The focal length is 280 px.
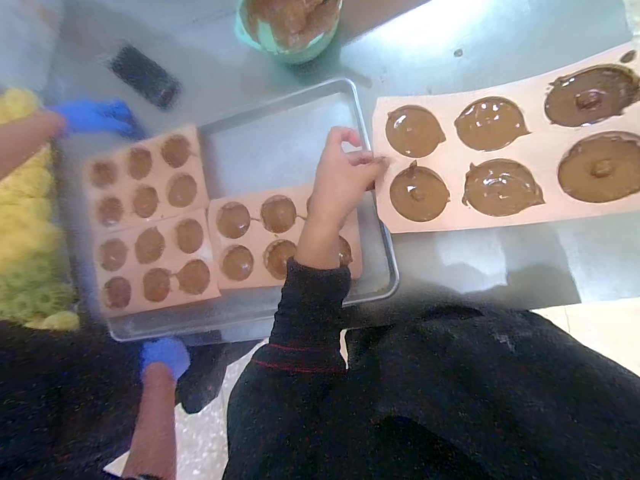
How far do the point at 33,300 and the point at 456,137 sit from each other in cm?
79.0

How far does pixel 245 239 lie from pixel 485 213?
0.376 metres

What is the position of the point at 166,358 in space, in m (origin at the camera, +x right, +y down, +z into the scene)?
(-0.300, 0.231, 0.544)

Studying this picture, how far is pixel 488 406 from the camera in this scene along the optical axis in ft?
1.065

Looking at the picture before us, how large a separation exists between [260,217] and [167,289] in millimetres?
236

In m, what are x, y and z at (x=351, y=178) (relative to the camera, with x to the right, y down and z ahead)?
(0.035, -0.068, 0.306)

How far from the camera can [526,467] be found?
285 millimetres

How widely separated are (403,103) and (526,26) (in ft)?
1.034

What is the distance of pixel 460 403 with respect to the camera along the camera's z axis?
33.8 centimetres

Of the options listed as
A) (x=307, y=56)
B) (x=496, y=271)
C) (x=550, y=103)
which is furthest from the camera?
(x=307, y=56)

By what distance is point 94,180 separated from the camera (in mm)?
557

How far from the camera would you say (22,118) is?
63.7 centimetres

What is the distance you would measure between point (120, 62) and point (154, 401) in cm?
64.5

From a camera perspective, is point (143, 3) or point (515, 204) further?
point (143, 3)

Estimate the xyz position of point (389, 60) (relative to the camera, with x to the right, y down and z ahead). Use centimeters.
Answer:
(12.5, -32.5, 50.5)

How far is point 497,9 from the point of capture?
475mm

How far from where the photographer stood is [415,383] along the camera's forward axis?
36.0cm

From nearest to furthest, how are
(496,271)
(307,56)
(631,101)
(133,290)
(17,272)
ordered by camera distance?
(631,101), (496,271), (307,56), (133,290), (17,272)

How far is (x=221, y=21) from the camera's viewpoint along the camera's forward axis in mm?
740

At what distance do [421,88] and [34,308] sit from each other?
33.01 inches

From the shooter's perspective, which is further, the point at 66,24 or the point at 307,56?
the point at 66,24

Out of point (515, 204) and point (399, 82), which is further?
point (399, 82)

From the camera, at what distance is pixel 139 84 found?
591mm
